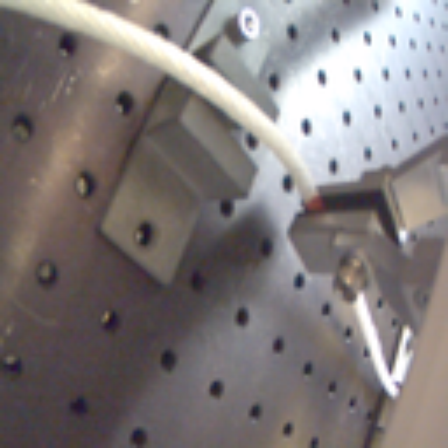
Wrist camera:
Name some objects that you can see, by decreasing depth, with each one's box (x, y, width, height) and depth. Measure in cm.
1. metal bolt: [228, 7, 34, 35], 14.2 cm
2. gray metal block: [102, 147, 98, 137], 12.2 cm
3. gray metal block: [147, 80, 109, 120], 10.1 cm

